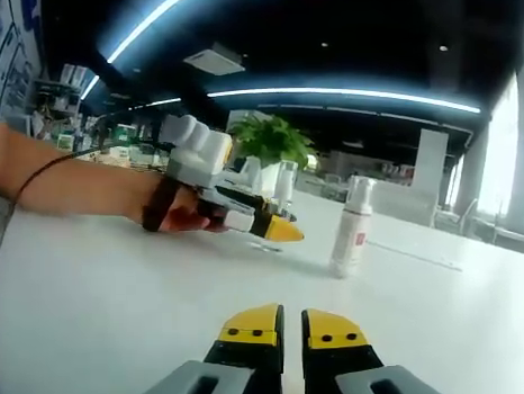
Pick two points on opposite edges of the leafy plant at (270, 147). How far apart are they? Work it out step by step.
Actual size ≈ 19.8 cm
Endpoints: (269, 165), (272, 116)
Size in the image = √((272 − 269)² + (165 − 116)²) = 49 px
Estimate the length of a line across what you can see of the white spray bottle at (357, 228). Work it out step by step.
Actual size ≈ 3.6 cm
Endpoints: (338, 223), (368, 231)
Size in the image = √((368 − 338)² + (231 − 223)²) = 31 px
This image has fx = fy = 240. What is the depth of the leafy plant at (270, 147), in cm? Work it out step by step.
Distance = focal length × actual size / size in the image = 240 × 19.8 / 49 = 97.0 cm
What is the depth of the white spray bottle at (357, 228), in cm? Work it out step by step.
Distance = focal length × actual size / size in the image = 240 × 3.6 / 31 = 27.9 cm
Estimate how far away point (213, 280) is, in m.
0.20
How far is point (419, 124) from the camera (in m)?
4.63
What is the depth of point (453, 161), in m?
4.70
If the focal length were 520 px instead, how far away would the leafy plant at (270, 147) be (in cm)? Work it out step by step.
Distance = focal length × actual size / size in the image = 520 × 19.8 / 49 = 210.1 cm
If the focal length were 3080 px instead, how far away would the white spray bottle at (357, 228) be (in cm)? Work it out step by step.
Distance = focal length × actual size / size in the image = 3080 × 3.6 / 31 = 357.7 cm
